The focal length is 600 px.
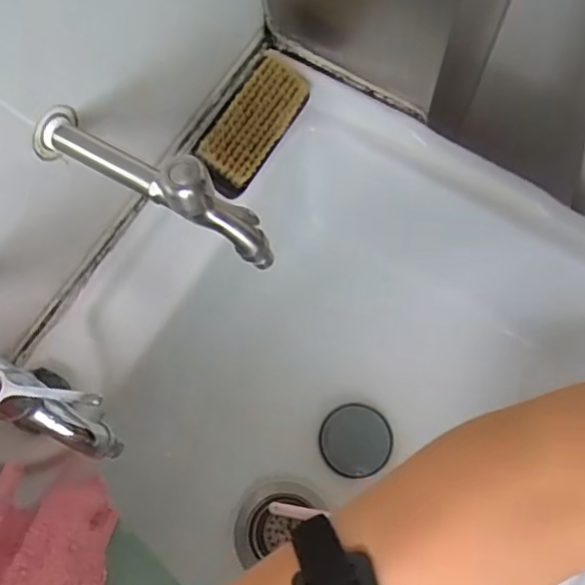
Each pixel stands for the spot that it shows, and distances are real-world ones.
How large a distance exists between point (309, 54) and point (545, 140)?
0.301m

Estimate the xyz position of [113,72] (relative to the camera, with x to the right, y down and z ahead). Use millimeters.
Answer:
(-223, -275, 747)

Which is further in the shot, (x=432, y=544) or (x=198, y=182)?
(x=198, y=182)

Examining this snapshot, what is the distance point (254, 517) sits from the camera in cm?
68.4

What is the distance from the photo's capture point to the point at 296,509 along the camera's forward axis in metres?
0.671

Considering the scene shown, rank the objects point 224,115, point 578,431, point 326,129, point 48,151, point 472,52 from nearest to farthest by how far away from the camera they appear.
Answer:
point 578,431
point 48,151
point 224,115
point 326,129
point 472,52

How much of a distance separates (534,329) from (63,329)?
1.678 ft

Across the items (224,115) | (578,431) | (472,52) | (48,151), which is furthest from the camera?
(472,52)

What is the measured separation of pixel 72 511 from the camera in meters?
0.448

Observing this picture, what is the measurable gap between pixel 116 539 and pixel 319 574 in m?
0.279

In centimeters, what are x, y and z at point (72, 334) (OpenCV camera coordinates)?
(-18.9, 3.6, 51.4)

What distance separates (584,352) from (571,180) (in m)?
0.208

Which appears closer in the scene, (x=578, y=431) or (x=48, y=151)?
(x=578, y=431)

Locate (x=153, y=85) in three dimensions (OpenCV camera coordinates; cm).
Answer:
(-17.3, -25.7, 74.3)

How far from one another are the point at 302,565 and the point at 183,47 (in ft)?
1.937

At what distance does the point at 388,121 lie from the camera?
601 mm

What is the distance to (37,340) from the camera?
20.44 inches

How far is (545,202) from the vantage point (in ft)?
1.854

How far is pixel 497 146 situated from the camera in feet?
2.218

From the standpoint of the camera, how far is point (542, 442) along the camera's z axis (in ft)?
0.850

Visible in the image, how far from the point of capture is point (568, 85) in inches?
27.61

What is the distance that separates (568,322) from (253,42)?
0.455m

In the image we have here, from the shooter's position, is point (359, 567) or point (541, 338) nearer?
point (359, 567)
